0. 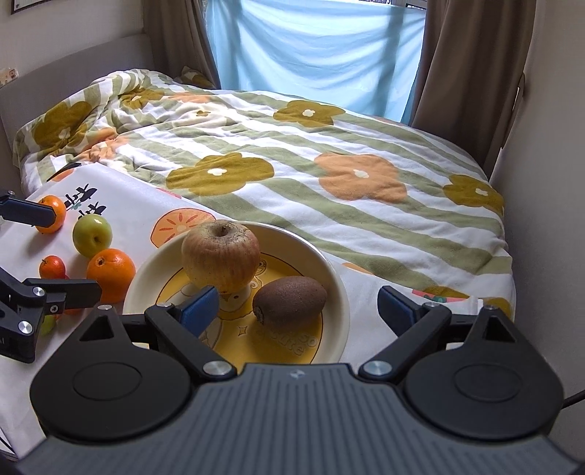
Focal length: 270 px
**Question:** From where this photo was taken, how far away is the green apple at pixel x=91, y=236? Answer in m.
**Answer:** 0.249 meters.

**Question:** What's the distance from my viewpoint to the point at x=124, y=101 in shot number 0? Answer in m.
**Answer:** 1.010 meters.

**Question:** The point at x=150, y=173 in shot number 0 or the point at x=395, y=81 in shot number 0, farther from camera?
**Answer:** The point at x=395, y=81 in shot number 0.

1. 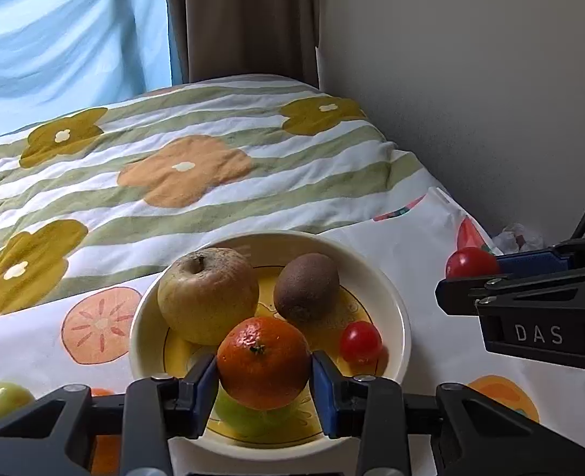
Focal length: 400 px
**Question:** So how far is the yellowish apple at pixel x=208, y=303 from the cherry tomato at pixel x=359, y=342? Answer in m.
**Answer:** 0.106 meters.

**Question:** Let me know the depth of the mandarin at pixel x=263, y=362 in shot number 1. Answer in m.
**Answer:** 0.129 meters.

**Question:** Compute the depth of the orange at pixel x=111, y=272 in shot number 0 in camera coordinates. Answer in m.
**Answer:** 0.217 meters.

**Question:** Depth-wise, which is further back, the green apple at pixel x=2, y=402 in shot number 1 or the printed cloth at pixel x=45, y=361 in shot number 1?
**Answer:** The printed cloth.

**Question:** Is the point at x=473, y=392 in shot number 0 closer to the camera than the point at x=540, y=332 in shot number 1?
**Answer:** Yes.

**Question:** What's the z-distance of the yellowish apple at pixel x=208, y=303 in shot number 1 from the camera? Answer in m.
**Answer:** 0.256 meters.

